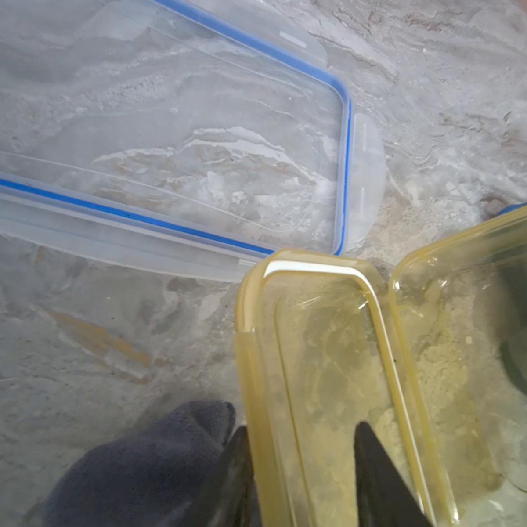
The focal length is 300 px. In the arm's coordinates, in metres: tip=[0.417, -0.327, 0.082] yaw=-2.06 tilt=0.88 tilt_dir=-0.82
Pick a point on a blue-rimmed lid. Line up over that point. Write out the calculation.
Blue-rimmed lid: at (132, 116)
Going straight down, the gripper lands at: (260, 417)
Gap right in the image ≈ -0.082 m
Gap up in the image ≈ 0.150 m
Image right, in the arm's axes = (cos(yaw), sin(yaw)) = (cos(-2.06), sin(-2.06)) = (-0.470, -0.883)
Image up, in the arm's axes = (-sin(yaw), cos(yaw)) = (0.883, -0.470)
Move = gap right · image right + gap up · image up = -0.082 · (-0.470, -0.883) + 0.150 · (0.883, -0.470) = (0.171, 0.002) m
Goal = tip + move = (0.417, -0.327) + (0.171, 0.002) = (0.588, -0.325) m
Distance to move = √(0.171² + 0.002²) = 0.171 m
Lined up already (within 0.02 m)? 0.171 ≥ 0.02, so no
